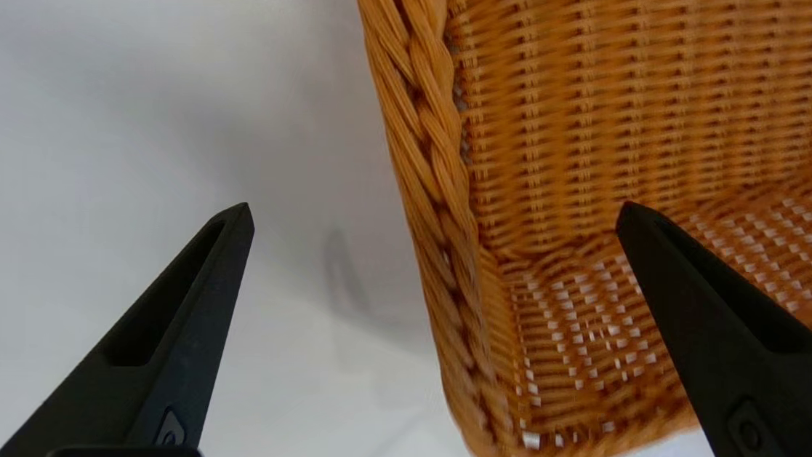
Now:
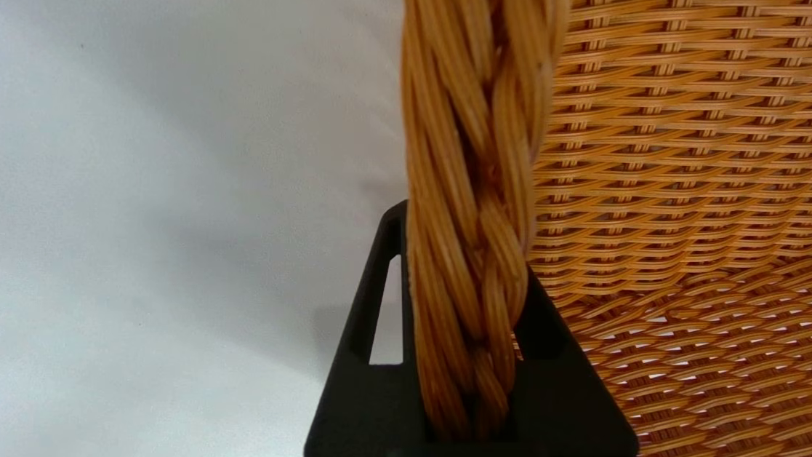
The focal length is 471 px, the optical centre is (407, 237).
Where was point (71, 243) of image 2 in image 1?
[149, 235]
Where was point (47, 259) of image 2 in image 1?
[132, 249]
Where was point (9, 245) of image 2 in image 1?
[106, 240]
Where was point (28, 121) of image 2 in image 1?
[122, 145]
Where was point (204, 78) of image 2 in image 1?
[239, 105]
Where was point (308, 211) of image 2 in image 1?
[319, 199]
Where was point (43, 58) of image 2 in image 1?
[133, 101]
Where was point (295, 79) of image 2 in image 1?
[302, 99]
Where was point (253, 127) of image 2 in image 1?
[274, 137]
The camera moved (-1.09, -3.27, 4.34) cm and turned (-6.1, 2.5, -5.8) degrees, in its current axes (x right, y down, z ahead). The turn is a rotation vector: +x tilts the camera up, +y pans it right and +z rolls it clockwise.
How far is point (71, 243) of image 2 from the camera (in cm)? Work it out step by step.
Same point in image 1: (149, 235)
Lens distortion: small
With the camera's turn undone = (149, 235) rotated by (6.1, -2.5, 5.8) degrees = (123, 156)
Parallax in y = 156 - 243 = -87 px
Pixels from centre = 156 - 237 = -81 px
Depth = (focal length * move down - pixels from centre * move ahead) / parallax = (471 * (-3.27) - (-81) * 4.34) / (-87) = (-1540.17 - (-351.54)) / (-87) = -1188.63 / (-87) = 13.7 cm
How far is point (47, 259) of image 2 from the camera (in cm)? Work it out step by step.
Same point in image 1: (132, 249)
Lens distortion: small
With the camera's turn undone = (132, 249) rotated by (6.1, -2.5, 5.8) degrees = (105, 169)
Parallax in y = 169 - 259 = -90 px
Pixels from centre = 169 - 237 = -68 px
Depth = (focal length * move down - pixels from centre * move ahead) / parallax = (471 * (-3.27) - (-68) * 4.34) / (-90) = (-1540.17 - (-295.12)) / (-90) = -1245.05 / (-90) = 13.8 cm
